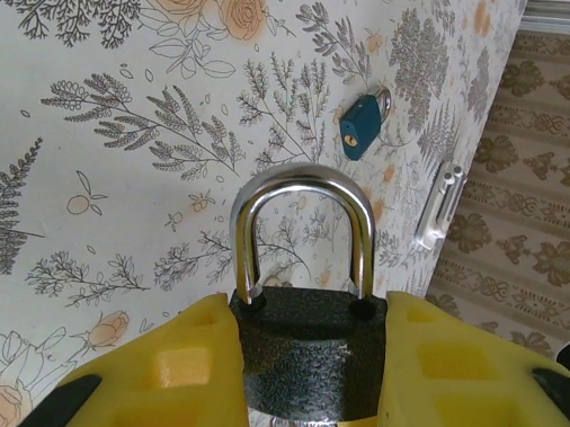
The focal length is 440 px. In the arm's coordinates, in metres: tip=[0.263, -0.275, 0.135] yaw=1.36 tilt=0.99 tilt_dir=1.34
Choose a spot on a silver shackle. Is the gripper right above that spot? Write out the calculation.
Silver shackle: pixel (302, 181)
Going straight down, the gripper lands at: (31, 181)
Offset right in the picture: about -0.004 m
Offset up in the picture: about 0.037 m
Picture right, in the arm's axes = (cos(yaw), sin(yaw)) = (cos(1.36), sin(1.36)) = (0.209, 0.978)
Picture up, in the arm's axes = (-sin(yaw), cos(yaw)) = (-0.978, 0.209)
Move = offset right * picture right + offset up * picture up = -0.004 * (0.209, 0.978) + 0.037 * (-0.978, 0.209) = (-0.037, 0.004) m
Goal = tip + move = (0.263, -0.275) + (-0.037, 0.004) = (0.226, -0.271) m
Length of the move = sqrt((-0.037)^2 + 0.004^2) = 0.037 m
Lined up (within 0.02 m)? 0.037 >= 0.02, so no
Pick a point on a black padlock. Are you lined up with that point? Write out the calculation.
Black padlock: pixel (304, 357)
Going straight down, the gripper lands at: (31, 181)
Offset right in the picture: about -0.014 m, ignoring height (the point only appears right of the landing spot because of the viewpoint)
Offset up in the picture: about 0.007 m, ignoring height (the point only appears below the landing spot because of the viewpoint)
Picture right, in the arm's axes = (cos(yaw), sin(yaw)) = (cos(1.36), sin(1.36)) = (0.209, 0.978)
Picture up, in the arm's axes = (-sin(yaw), cos(yaw)) = (-0.978, 0.209)
Move = offset right * picture right + offset up * picture up = -0.014 * (0.209, 0.978) + 0.007 * (-0.978, 0.209) = (-0.010, -0.012) m
Goal = tip + move = (0.263, -0.275) + (-0.010, -0.012) = (0.253, -0.287) m
Length of the move = sqrt((-0.010)^2 + (-0.012)^2) = 0.016 m
Lined up (within 0.02 m)? 0.016 < 0.02, so yes
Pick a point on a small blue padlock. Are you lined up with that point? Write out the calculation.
Small blue padlock: pixel (361, 126)
Going straight down, the gripper lands at: (31, 181)
Offset right in the picture: about 0.211 m
Offset up in the picture: about -0.050 m, ignoring height (the point only appears above the landing spot because of the viewpoint)
Picture right, in the arm's axes = (cos(yaw), sin(yaw)) = (cos(1.36), sin(1.36)) = (0.209, 0.978)
Picture up, in the arm's axes = (-sin(yaw), cos(yaw)) = (-0.978, 0.209)
Move = offset right * picture right + offset up * picture up = 0.211 * (0.209, 0.978) + (-0.050) * (-0.978, 0.209) = (0.093, 0.196) m
Goal = tip + move = (0.263, -0.275) + (0.093, 0.196) = (0.356, -0.079) m
Length of the move = sqrt(0.093^2 + 0.196^2) = 0.217 m
Lined up (within 0.02 m)? 0.217 >= 0.02, so no
